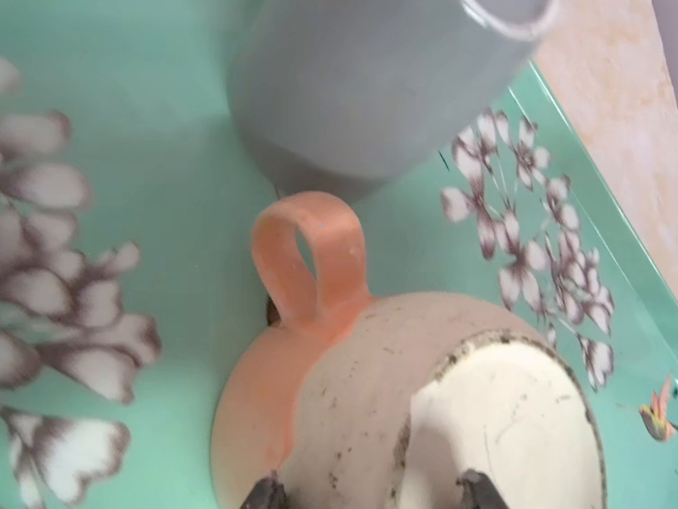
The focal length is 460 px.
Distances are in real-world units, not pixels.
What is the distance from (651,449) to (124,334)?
0.32m

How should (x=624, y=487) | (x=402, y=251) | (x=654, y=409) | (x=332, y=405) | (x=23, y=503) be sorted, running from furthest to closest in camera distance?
(x=654, y=409), (x=624, y=487), (x=402, y=251), (x=23, y=503), (x=332, y=405)

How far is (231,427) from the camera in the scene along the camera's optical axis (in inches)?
5.94

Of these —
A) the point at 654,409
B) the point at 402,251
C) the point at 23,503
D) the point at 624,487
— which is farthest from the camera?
the point at 654,409

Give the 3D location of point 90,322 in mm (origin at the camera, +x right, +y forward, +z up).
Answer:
(-78, 150, -20)

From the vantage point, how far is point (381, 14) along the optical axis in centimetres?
11.4

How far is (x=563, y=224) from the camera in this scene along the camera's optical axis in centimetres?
27.4

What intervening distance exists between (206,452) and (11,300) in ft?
0.24

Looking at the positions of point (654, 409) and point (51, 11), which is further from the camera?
point (654, 409)

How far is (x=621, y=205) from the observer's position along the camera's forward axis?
318mm

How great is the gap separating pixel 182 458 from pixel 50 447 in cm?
3.8

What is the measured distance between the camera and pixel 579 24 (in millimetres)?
325

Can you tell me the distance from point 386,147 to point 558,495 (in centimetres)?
10.2

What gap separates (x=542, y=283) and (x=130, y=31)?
229mm

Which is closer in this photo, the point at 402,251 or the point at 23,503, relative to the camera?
the point at 23,503

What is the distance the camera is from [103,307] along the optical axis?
152 mm

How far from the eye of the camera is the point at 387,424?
91 mm

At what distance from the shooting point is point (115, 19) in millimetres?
166

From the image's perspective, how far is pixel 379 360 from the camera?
0.10m

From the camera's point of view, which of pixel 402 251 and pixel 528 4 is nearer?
pixel 528 4

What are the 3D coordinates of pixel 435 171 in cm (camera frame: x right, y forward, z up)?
(5.0, 22.9, 4.0)

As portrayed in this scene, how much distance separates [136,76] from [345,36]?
0.281 feet

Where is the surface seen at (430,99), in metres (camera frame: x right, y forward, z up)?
(0.026, 0.124, 0.040)
